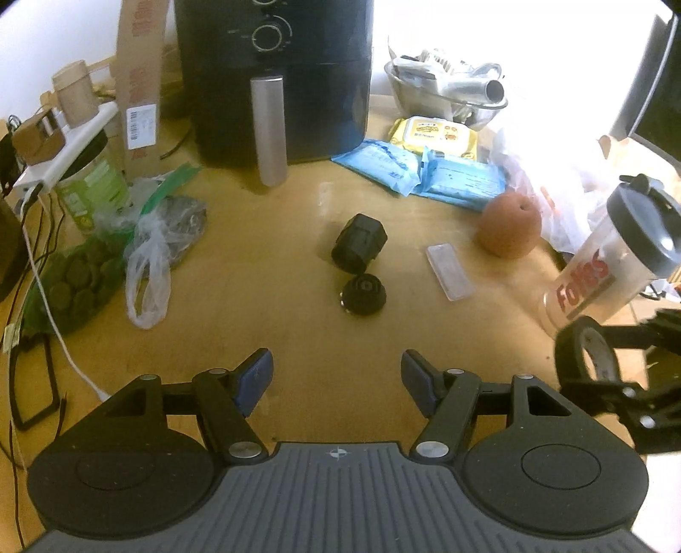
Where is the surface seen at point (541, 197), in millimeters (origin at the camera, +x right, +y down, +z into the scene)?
(273, -117, 349)

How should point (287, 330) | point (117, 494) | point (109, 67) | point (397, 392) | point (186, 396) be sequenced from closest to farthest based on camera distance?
1. point (117, 494)
2. point (186, 396)
3. point (397, 392)
4. point (287, 330)
5. point (109, 67)

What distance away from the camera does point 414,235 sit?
1.160ft

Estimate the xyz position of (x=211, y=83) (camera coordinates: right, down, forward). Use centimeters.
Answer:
(-14.6, -23.3, 29.1)

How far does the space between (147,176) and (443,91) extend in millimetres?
433

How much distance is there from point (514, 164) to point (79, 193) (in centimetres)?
56.8

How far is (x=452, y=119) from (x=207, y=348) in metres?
0.463

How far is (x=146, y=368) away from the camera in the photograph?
0.249m

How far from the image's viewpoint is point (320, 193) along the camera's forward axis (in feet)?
1.261

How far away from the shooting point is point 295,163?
1.368 ft

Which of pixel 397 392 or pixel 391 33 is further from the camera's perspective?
pixel 391 33

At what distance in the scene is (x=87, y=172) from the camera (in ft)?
0.883

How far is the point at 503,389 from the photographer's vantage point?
89mm

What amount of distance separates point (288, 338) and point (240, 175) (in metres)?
0.249

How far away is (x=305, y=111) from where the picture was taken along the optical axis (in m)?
0.343

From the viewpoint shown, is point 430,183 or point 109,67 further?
point 109,67

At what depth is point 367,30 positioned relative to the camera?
0.940 feet

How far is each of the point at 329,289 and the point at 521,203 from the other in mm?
235

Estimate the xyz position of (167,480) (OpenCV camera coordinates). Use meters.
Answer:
(-0.033, 0.038, 0.046)

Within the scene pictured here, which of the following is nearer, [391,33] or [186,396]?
[186,396]

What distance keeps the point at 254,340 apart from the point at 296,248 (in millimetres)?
112

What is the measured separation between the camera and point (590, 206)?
311 mm

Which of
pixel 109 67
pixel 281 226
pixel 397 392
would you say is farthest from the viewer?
pixel 109 67
